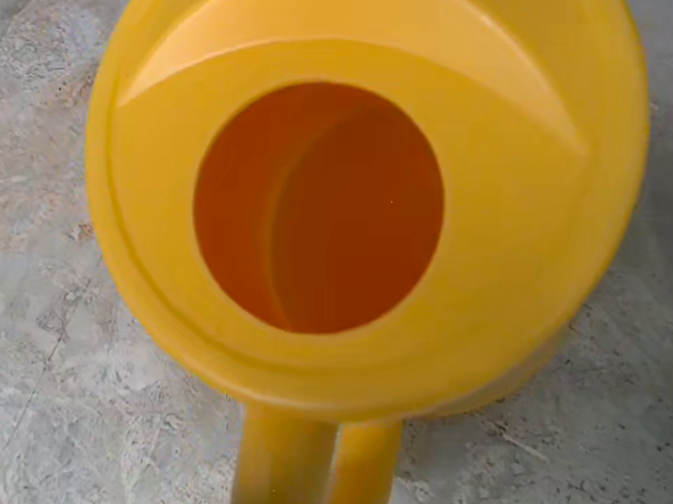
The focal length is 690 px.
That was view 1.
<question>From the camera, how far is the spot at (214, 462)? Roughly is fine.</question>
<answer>9 inches.</answer>
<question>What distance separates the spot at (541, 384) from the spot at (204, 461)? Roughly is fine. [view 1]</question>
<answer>4 inches.</answer>
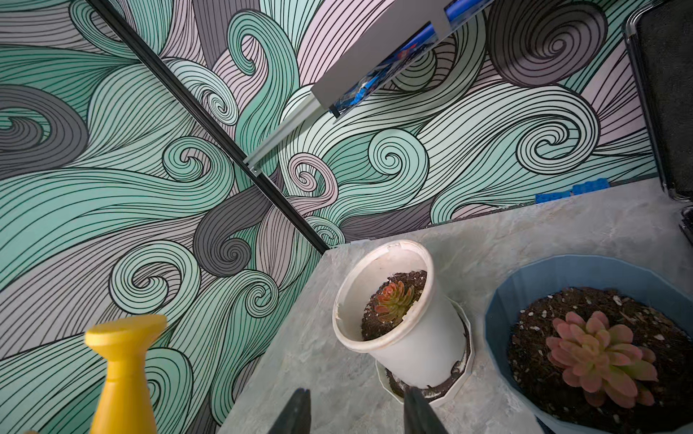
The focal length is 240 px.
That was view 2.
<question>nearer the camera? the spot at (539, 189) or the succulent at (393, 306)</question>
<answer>The succulent at (393, 306).</answer>
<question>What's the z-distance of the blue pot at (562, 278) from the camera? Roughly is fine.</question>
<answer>10 inches.</answer>
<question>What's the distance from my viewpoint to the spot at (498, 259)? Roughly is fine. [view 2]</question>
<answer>17 inches.</answer>
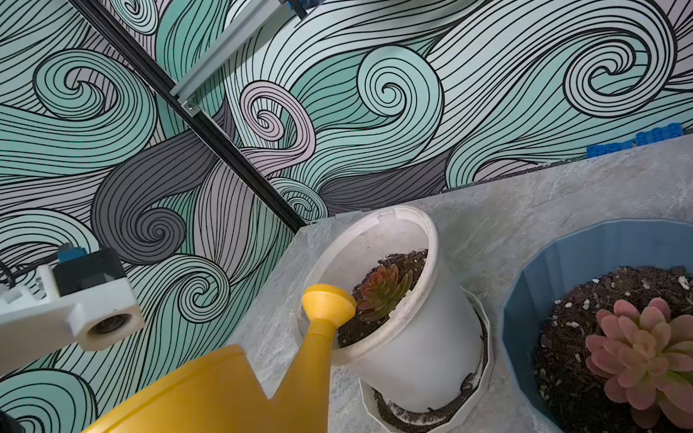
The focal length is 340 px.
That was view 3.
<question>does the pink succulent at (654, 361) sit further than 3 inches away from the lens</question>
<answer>Yep.</answer>
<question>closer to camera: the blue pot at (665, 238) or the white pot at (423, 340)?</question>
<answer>The blue pot.</answer>
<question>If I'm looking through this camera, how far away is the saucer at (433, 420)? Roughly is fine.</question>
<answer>13 inches.</answer>
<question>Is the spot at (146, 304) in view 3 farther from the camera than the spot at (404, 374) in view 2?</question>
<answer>Yep.</answer>
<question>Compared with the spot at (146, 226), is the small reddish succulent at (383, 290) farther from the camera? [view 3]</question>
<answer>Nope.</answer>
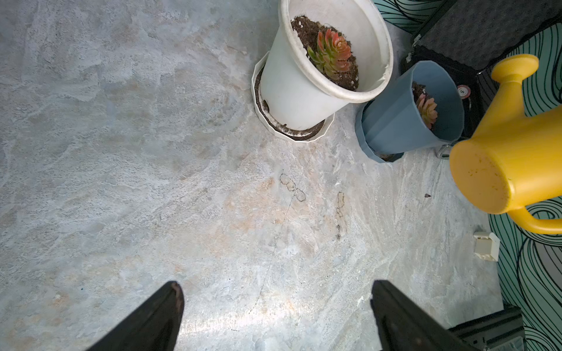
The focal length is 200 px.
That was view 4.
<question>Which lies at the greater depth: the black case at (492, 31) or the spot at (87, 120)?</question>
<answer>The black case at (492, 31).</answer>
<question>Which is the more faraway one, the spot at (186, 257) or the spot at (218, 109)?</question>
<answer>The spot at (218, 109).</answer>
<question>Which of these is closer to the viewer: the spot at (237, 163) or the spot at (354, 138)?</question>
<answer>The spot at (237, 163).</answer>
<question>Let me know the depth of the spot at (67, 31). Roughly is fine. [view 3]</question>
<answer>26 inches.</answer>
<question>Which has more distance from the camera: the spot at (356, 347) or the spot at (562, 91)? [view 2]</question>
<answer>The spot at (562, 91).</answer>
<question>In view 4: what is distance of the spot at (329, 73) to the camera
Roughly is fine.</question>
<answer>11 inches.</answer>
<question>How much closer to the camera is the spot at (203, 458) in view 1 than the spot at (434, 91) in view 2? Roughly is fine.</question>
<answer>9 inches.</answer>
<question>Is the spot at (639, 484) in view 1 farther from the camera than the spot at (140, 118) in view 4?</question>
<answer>Nope.</answer>
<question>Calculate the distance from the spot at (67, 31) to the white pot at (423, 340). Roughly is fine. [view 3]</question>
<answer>31 inches.</answer>
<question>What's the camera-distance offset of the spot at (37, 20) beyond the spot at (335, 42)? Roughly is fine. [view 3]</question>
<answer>4 inches.</answer>
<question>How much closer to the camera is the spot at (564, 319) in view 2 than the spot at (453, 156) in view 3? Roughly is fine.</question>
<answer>13 inches.</answer>
